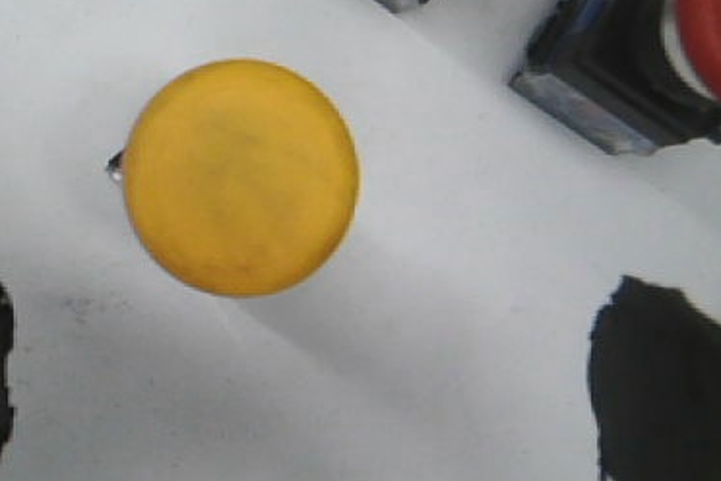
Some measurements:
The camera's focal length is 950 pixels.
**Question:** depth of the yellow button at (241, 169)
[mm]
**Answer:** 150mm.

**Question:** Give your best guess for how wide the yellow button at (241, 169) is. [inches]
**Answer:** 1.5in.

